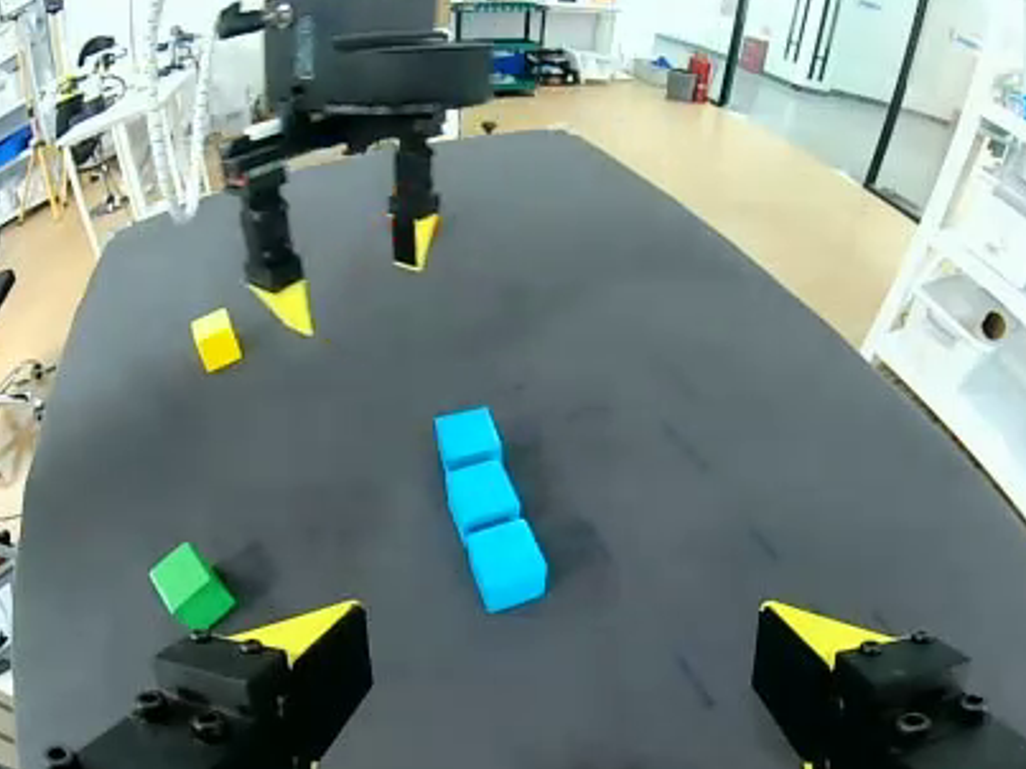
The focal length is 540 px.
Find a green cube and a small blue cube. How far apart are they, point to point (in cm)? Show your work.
Green cube: pixel (194, 594), depth ≈ 20.0 cm
Small blue cube: pixel (505, 556), depth ≈ 23.9 cm
Gap across the image ≈ 15.3 cm
Depth gap = 23.9 − 20.0 = 3.9 cm
Distance = √(gap across the image² + depth gap²) = √(15.3² + 3.9²) = 15.8 cm
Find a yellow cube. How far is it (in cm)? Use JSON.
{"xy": [212, 332], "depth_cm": 32.1}
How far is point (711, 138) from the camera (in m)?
3.049
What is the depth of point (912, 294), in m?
1.340
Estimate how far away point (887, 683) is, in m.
0.061
